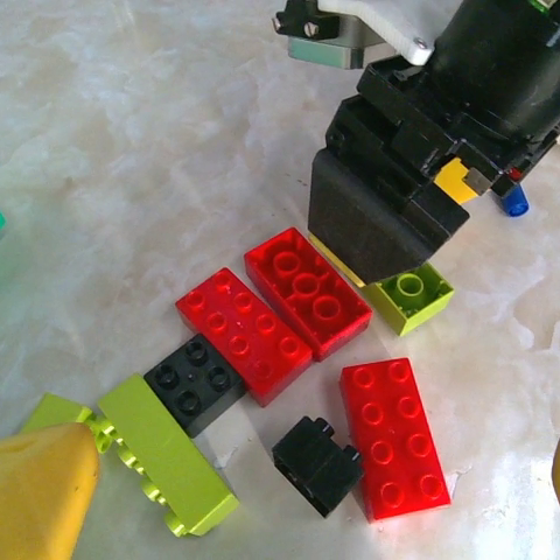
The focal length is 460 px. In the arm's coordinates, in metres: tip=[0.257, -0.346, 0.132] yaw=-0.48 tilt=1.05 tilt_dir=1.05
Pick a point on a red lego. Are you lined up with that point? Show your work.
Red lego: at (399, 438)
Spot straight below the gripper: (304, 522)
Gap right in the image ≈ 0.038 m
Gap up in the image ≈ 0.030 m
Image right, in the arm's axes = (cos(yaw), sin(yaw)) = (cos(-0.48), sin(-0.48)) = (0.887, -0.462)
Image up, in the arm's axes = (-sin(yaw), cos(yaw)) = (0.462, 0.887)
Move = gap right × image right + gap up × image up = 0.038 × (0.887, -0.462) + 0.030 × (0.462, 0.887) = (0.048, 0.009) m
New position = tip + move = (0.257, -0.346) + (0.048, 0.009) = (0.305, -0.337) m
Distance to move = √(0.048² + 0.009²) = 0.049 m
Lined up (within 0.02 m)? 0.049 ≥ 0.02, so no
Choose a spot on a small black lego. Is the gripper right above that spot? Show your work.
Small black lego: at (317, 464)
Spot straight below the gripper: (304, 522)
Gap right in the image ≈ 0.004 m
Gap up in the image ≈ 0.017 m
Image right, in the arm's axes = (cos(yaw), sin(yaw)) = (cos(-0.48), sin(-0.48)) = (0.887, -0.462)
Image up, in the arm's axes = (-sin(yaw), cos(yaw)) = (0.462, 0.887)
Move = gap right × image right + gap up × image up = 0.004 × (0.887, -0.462) + 0.017 × (0.462, 0.887) = (0.011, 0.013) m
New position = tip + move = (0.257, -0.346) + (0.011, 0.013) = (0.268, -0.333) m
Distance to move = √(0.011² + 0.013²) = 0.017 m
Lined up (within 0.02 m)? 0.017 < 0.02, so yes
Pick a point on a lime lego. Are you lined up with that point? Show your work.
Lime lego: at (413, 294)
Spot straight below the gripper: (304, 522)
Gap right in the image ≈ 0.049 m
Gap up in the image ≈ 0.098 m
Image right, in the arm's axes = (cos(yaw), sin(yaw)) = (cos(-0.48), sin(-0.48)) = (0.887, -0.462)
Image up, in the arm's axes = (-sin(yaw), cos(yaw)) = (0.462, 0.887)
Move = gap right × image right + gap up × image up = 0.049 × (0.887, -0.462) + 0.098 × (0.462, 0.887) = (0.089, 0.064) m
New position = tip + move = (0.257, -0.346) + (0.089, 0.064) = (0.346, -0.282) m
Distance to move = √(0.089² + 0.064²) = 0.110 m
Lined up (within 0.02 m)? 0.110 ≥ 0.02, so no
